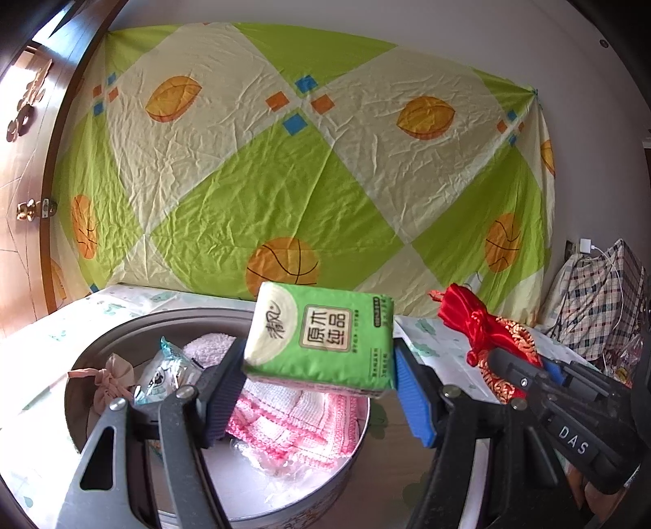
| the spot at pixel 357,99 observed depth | 406 millimeters |
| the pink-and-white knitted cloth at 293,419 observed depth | 155 millimeters |
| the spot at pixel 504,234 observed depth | 506 millimeters |
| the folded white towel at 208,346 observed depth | 253 millimeters |
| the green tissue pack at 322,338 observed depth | 106 millimeters |
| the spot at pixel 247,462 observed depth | 152 millimeters |
